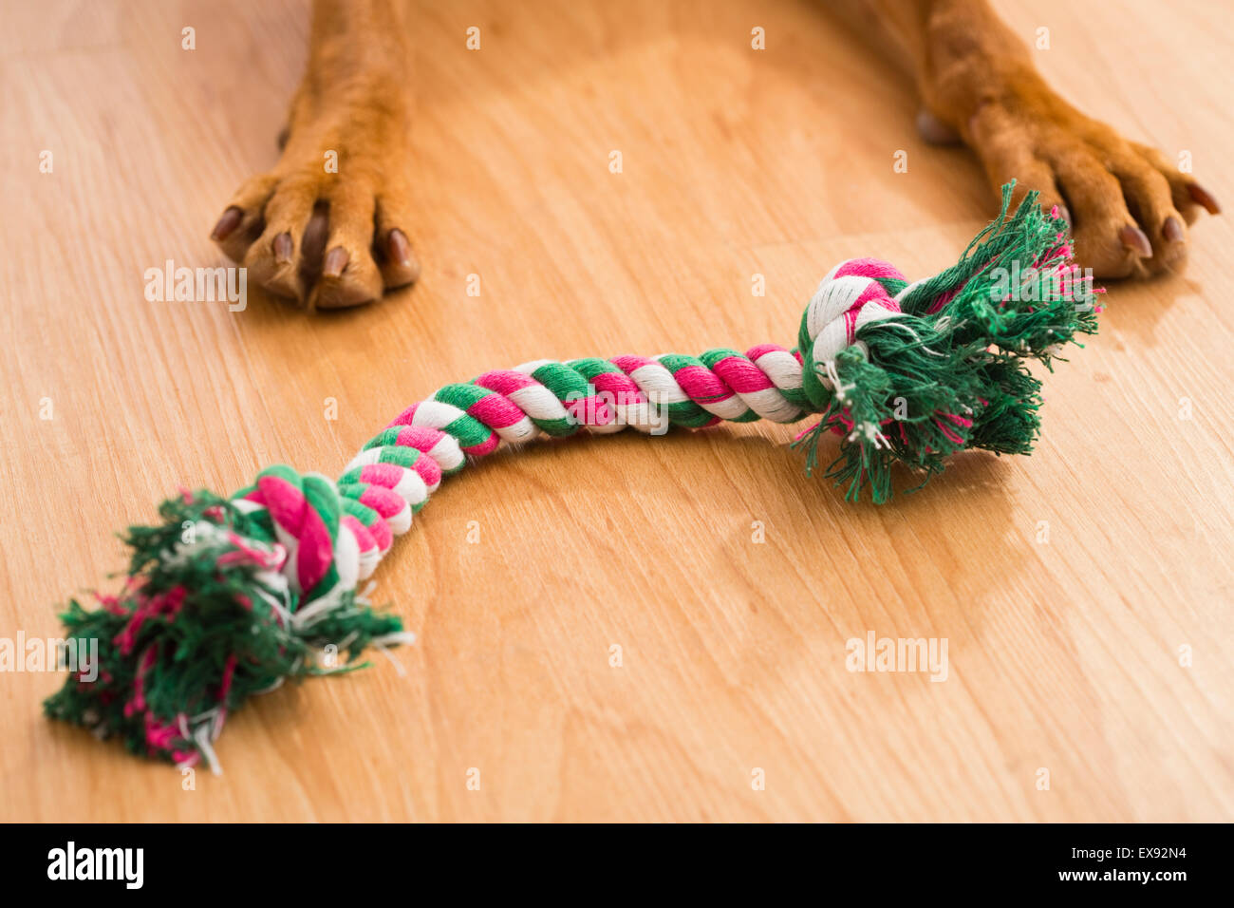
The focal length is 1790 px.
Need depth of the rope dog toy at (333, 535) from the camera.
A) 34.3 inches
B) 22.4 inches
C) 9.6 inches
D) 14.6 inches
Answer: D
